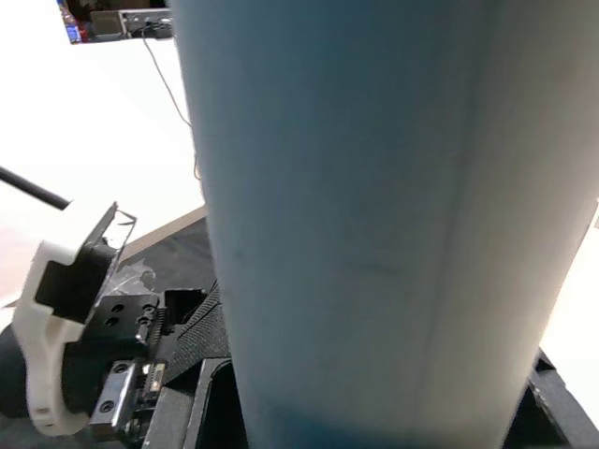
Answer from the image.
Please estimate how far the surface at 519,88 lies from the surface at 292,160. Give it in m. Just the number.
0.023

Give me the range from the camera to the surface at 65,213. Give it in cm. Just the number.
16.2

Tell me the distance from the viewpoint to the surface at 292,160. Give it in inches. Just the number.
1.6

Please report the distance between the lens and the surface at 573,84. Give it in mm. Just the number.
36

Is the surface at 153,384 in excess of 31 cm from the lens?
no

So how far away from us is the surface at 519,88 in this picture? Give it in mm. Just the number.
35

